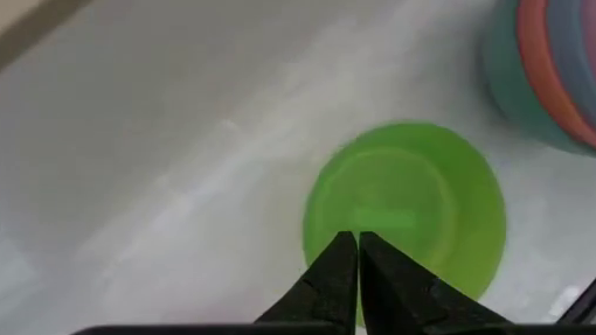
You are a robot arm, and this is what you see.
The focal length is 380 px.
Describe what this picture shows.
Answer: A bright green round bowl or cup sits on a pale surface beside a nested stack of teal, orange, blue-grey and pink ones, with a black gripper at the bottom edge.
Tell me the distance between the camera and the spot at (352, 8). Answer in a sentence.
Answer: The spot at (352, 8) lies at roughly 0.265 m from the camera.
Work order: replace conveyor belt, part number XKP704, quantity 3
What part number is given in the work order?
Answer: XKP704
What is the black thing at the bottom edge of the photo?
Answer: It appears to be part of the gripper that the camera is mounted on.
Estimate how far from the lens the spot at (6, 285) is. Answer in a sentence.
Answer: Looking through the camera, the spot at (6, 285) is about 0.234 m away.
From this vantage point, how far off is the yellow-green bowl at (403, 208)? Answer in a sentence.
Answer: Measured from the camera, the yellow-green bowl at (403, 208) is 0.262 m away.
If you measured straight from the spot at (459, 166) to the yellow-green bowl at (403, 208) with a ruler, what would you get? Reply in plain English.
Answer: Straight-line distance, the spot at (459, 166) to the yellow-green bowl at (403, 208): 0.050 m.
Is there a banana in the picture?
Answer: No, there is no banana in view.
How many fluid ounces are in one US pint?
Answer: 16 fluid ounces
